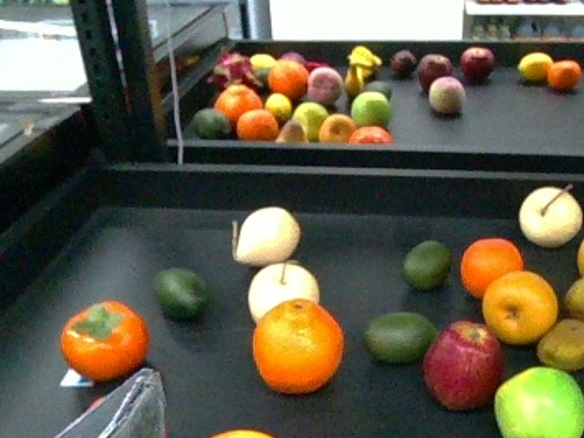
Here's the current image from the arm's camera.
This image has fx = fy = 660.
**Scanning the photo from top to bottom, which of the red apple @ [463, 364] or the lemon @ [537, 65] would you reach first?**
the lemon

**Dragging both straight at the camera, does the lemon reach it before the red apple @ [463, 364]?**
no

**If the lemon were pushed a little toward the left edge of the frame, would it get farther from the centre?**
no

